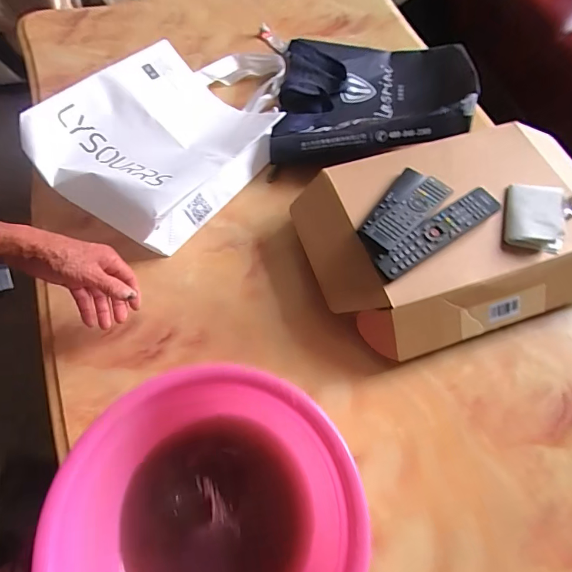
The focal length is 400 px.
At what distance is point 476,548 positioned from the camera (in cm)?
49.2

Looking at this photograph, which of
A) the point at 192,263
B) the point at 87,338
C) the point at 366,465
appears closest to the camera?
the point at 366,465

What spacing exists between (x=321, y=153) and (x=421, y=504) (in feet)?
1.804

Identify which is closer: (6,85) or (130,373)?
(130,373)

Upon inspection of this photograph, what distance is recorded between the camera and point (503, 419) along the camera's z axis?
1.817 feet

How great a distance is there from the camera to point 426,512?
20.05 inches

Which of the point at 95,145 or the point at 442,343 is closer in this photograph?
the point at 442,343

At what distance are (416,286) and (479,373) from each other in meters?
0.166

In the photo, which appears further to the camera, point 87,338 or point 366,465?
point 87,338

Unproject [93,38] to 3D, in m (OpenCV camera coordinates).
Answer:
(-0.417, -0.535, 0.869)

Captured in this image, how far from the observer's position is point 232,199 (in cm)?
71.0

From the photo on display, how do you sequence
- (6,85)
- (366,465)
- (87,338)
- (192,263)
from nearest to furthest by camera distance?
1. (366,465)
2. (87,338)
3. (192,263)
4. (6,85)

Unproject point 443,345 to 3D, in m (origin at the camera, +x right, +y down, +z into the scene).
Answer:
(0.223, 0.085, 0.569)

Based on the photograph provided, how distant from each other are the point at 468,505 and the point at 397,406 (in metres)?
0.144

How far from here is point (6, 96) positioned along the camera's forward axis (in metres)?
1.458

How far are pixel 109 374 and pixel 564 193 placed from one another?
2.336 feet

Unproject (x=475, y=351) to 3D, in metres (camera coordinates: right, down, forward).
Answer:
(0.279, 0.096, 0.591)

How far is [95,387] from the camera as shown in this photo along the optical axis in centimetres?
57.1

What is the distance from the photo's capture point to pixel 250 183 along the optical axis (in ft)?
2.391

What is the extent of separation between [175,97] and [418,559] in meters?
0.844

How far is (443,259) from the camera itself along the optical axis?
555 millimetres

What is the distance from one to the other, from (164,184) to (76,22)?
555 mm

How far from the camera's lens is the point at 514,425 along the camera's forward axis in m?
0.550
